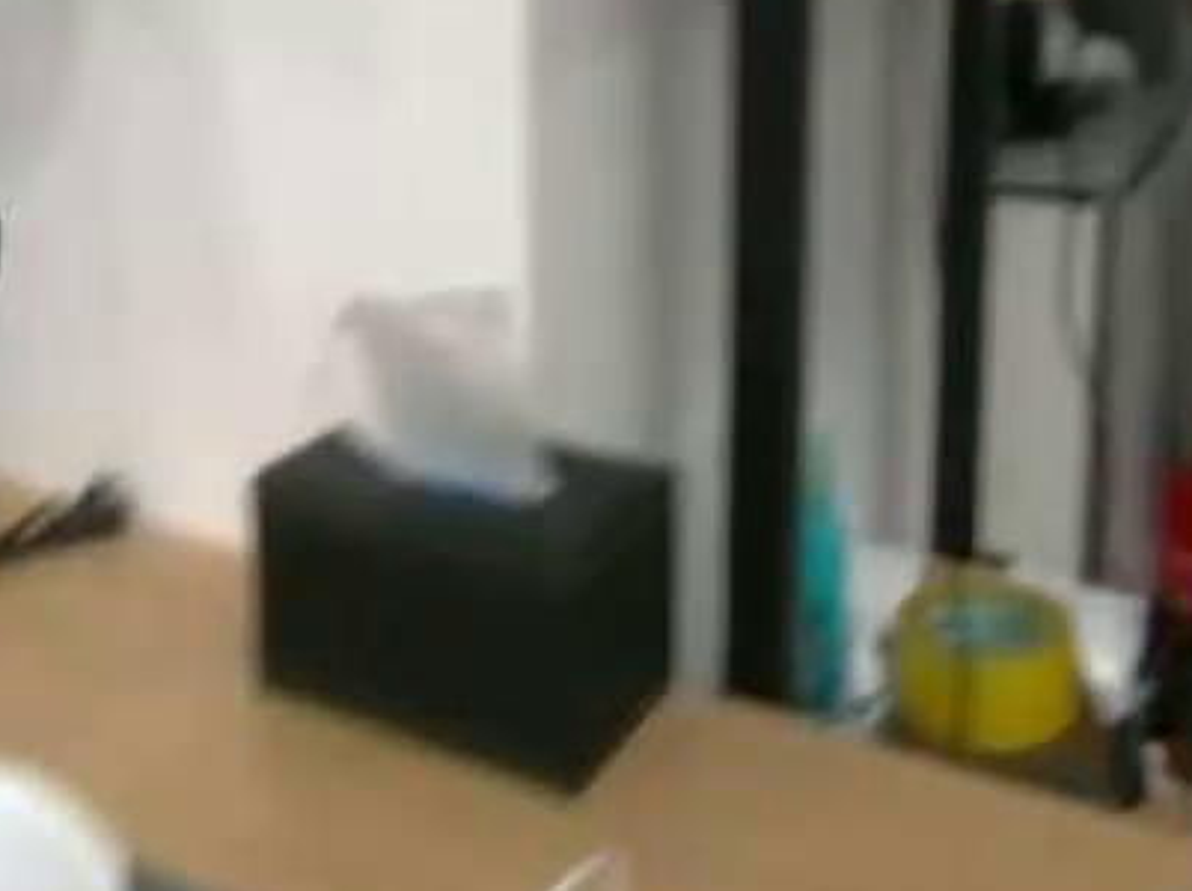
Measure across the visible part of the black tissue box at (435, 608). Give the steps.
Physical span ≈ 22.2 cm
Endpoints: (257, 595), (669, 627)
Span in the image = √((669 - 257)² + (627 - 595)²) = 413 px
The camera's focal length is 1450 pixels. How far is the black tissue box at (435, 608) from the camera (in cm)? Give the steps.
Distance = focal length · physical span / span in the image = 1450 · 22.2 / 413 = 77.9 cm
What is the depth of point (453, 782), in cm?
71.7
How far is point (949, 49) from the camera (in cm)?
134.2
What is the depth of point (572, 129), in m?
0.861
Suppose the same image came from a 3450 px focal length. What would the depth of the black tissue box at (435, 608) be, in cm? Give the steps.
Distance = focal length · physical span / span in the image = 3450 · 22.2 / 413 = 185.4 cm
